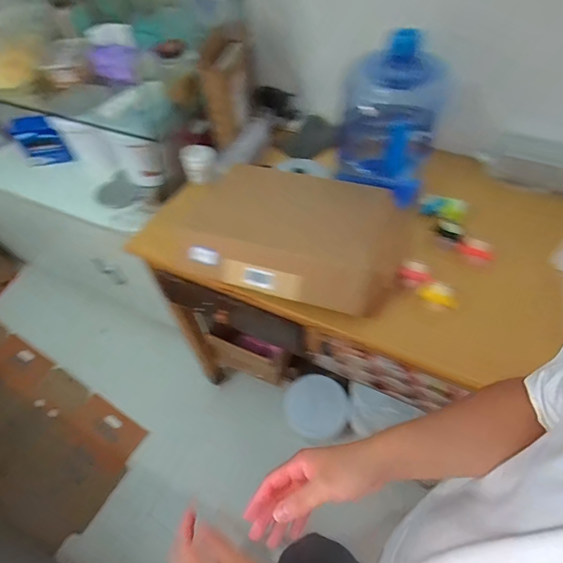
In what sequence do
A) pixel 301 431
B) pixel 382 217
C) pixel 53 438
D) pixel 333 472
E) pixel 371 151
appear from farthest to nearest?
pixel 53 438 > pixel 301 431 > pixel 371 151 > pixel 382 217 > pixel 333 472

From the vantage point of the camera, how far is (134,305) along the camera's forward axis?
5.230ft

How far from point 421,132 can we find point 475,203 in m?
0.277

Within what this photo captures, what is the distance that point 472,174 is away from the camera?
865 millimetres

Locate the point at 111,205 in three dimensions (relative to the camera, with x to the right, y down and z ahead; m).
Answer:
(-0.568, -0.255, 1.223)

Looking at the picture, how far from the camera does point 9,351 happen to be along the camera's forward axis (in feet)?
5.162

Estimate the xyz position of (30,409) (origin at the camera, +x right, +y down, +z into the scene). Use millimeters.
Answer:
(-980, 501, 1428)

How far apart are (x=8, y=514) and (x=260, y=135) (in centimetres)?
138.2

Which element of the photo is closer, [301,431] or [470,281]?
[470,281]

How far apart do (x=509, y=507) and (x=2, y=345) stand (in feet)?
6.239

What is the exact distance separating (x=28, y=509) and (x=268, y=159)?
1316mm

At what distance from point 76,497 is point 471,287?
1.361 metres

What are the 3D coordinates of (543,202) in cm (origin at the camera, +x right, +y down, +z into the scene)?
(62.0, -18.7, 86.8)

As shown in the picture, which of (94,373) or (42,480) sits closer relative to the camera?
(42,480)

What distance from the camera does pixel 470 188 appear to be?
901 millimetres

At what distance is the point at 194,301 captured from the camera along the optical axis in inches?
33.06

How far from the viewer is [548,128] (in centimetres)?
89.1

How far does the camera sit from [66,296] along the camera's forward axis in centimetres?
161.3

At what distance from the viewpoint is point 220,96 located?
0.859 meters

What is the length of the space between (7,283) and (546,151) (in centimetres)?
207.6

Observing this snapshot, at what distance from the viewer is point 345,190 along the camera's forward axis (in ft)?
2.398

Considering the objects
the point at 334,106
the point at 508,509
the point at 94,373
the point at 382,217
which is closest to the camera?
the point at 508,509
